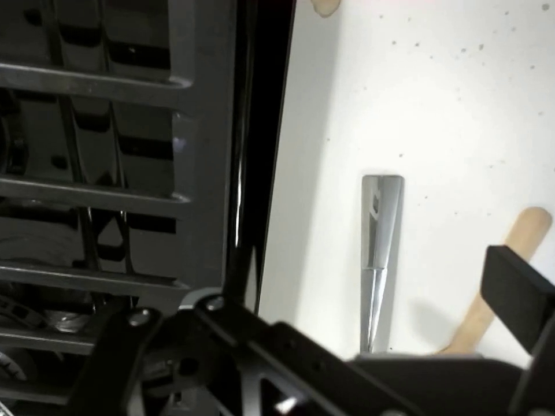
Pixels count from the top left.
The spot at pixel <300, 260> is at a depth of 25 cm.
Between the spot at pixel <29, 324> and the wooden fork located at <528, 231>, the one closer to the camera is the wooden fork located at <528, 231>.
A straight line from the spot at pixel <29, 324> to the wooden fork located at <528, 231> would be 29 cm long.
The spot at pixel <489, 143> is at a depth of 20 cm.
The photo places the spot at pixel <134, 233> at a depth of 24 cm.
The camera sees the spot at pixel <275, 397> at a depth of 10 cm.
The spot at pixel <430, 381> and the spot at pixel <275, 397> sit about 4 cm from each other.
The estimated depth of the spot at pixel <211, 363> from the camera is 12 cm.
